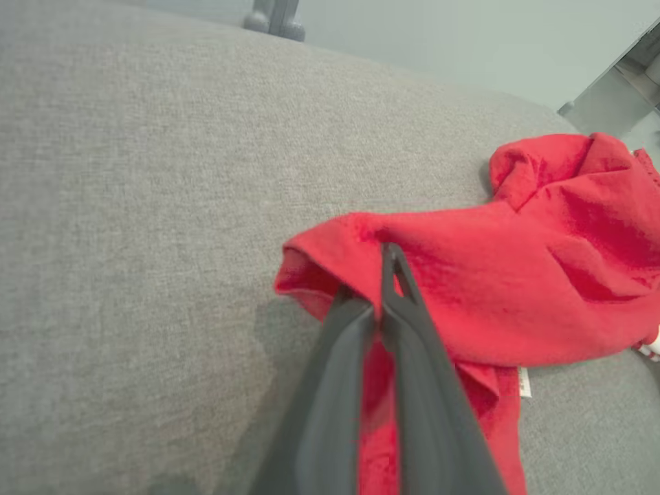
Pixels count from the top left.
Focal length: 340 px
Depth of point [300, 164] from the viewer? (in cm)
Looks like 18.5 cm.

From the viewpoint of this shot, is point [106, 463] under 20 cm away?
Yes.

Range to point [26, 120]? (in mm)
I'd say 144 mm.

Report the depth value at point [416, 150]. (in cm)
It's 23.7 cm away.

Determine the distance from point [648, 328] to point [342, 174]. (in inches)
~8.9 in

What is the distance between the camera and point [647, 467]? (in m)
Roughly 0.174 m.

